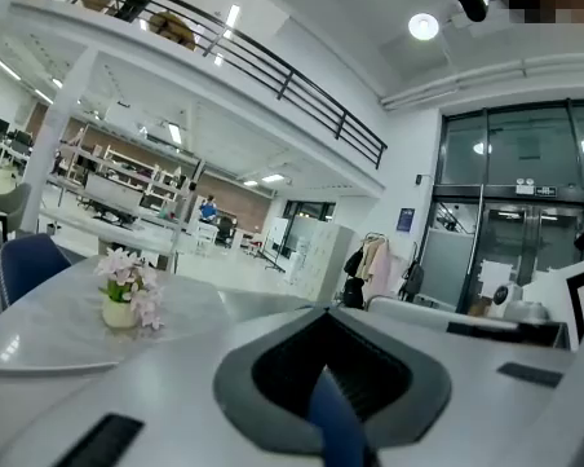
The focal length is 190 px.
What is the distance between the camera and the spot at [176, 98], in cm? 270 cm
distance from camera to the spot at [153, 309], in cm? 49 cm
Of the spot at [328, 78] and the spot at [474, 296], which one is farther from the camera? the spot at [328, 78]
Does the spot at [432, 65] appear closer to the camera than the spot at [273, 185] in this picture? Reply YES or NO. YES
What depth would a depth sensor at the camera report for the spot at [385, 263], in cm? 300 cm
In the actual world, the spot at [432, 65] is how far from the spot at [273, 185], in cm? 519 cm
